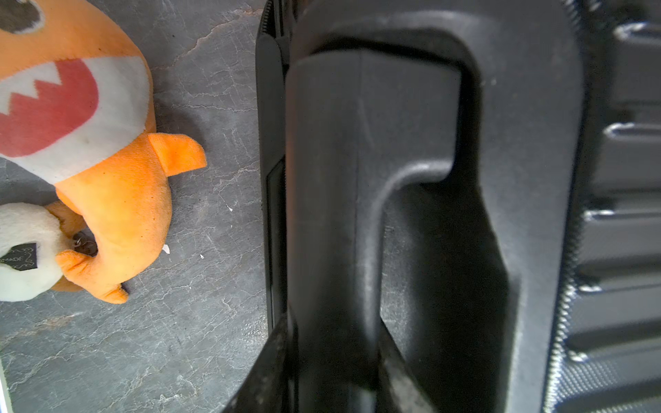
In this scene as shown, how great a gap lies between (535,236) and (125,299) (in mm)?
307

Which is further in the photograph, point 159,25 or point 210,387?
point 210,387

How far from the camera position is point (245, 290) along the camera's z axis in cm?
24.7

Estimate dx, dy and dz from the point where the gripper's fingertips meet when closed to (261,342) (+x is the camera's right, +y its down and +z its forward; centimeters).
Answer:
(-7.6, 9.8, 16.0)

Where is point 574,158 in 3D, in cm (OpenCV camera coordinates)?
(6.8, -1.1, 6.4)

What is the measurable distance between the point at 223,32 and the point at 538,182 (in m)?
0.27

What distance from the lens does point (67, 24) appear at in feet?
0.44

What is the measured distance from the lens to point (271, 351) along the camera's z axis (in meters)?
0.07

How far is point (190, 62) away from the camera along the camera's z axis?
21.8cm

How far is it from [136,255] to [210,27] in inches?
8.00

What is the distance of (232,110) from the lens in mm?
228

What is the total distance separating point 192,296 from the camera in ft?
0.78

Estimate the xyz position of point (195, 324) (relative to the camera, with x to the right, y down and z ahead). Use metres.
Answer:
(-0.140, 0.122, 0.241)

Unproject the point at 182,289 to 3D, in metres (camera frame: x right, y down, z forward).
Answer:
(-0.150, 0.086, 0.235)

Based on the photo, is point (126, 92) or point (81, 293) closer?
point (126, 92)

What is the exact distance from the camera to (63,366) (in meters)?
0.22

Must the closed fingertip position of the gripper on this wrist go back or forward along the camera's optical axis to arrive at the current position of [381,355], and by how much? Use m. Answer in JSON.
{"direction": "back", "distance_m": 0.022}

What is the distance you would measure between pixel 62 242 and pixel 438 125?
29.7 centimetres

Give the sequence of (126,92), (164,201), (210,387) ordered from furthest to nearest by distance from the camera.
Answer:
(210,387)
(164,201)
(126,92)

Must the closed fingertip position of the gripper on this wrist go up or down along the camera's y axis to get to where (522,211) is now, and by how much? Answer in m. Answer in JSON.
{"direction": "up", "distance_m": 0.047}

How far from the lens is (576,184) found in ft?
0.21

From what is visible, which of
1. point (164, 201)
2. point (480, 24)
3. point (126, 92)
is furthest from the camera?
point (164, 201)

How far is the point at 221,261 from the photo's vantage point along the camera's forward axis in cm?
24.0

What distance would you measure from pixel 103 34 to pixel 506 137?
0.23 meters

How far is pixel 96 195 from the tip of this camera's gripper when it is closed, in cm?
17.9

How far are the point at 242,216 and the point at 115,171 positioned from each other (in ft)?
0.34

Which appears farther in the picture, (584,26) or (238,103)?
(238,103)
